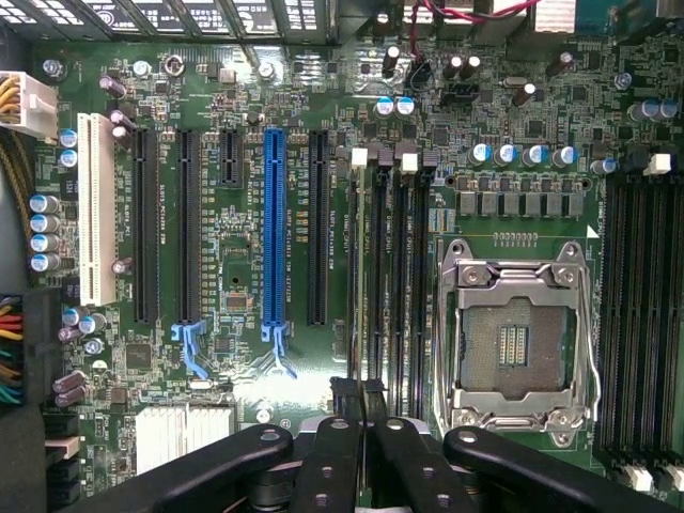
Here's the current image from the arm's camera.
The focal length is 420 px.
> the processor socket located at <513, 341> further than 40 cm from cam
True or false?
False
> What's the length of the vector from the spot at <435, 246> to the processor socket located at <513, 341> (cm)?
That's roughly 6.0 cm.
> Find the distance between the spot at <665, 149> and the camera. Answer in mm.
The spot at <665, 149> sits about 201 mm away.
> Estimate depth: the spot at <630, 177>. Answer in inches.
Maybe 7.5 in.
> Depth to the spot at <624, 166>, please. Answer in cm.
Estimated at 19.3 cm.
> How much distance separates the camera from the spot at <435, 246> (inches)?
The spot at <435, 246> sits about 8.0 in away.
